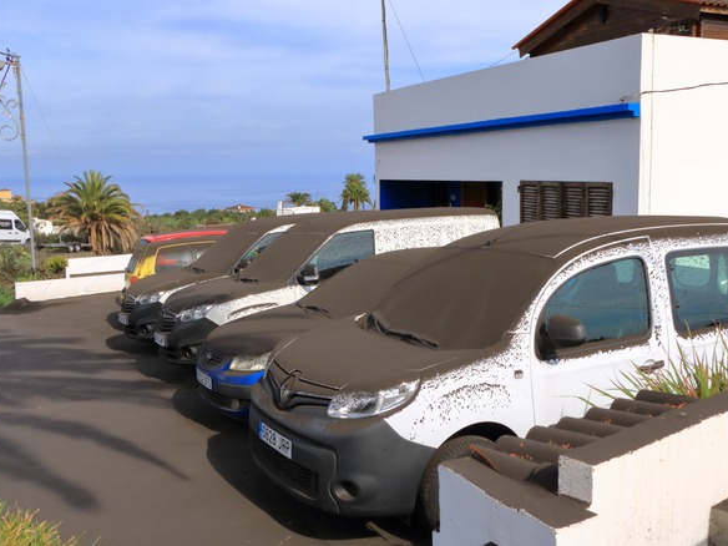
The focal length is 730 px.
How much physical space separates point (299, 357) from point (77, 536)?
1.90m

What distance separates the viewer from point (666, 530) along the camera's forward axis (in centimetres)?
284

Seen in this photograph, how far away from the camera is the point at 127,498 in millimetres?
5664

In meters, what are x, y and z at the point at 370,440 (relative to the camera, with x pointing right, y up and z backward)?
(0.04, -0.96, -4.18)

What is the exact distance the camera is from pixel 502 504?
267 cm

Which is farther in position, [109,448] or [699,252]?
[109,448]

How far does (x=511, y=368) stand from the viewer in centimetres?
433

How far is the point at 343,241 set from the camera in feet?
28.7

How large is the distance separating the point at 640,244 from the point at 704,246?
588 mm

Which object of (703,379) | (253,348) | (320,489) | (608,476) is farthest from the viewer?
(253,348)

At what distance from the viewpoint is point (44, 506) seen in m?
5.58

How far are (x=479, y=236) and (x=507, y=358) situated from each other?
1.75m

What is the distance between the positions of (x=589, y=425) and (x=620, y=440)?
2.56 ft

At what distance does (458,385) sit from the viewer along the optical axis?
425 cm

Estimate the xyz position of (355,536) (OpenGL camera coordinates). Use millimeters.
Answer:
(-53, -1750, -4844)

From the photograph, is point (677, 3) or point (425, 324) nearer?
point (425, 324)

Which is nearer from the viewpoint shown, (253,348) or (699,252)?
(699,252)

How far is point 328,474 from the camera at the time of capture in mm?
4310

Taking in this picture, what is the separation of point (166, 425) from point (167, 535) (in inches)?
101

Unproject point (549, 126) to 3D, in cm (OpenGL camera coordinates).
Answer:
(308, 244, -1204)

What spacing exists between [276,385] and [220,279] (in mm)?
4779

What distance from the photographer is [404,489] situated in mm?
4233

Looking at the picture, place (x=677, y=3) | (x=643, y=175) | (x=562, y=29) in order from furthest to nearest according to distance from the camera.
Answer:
(x=562, y=29), (x=677, y=3), (x=643, y=175)
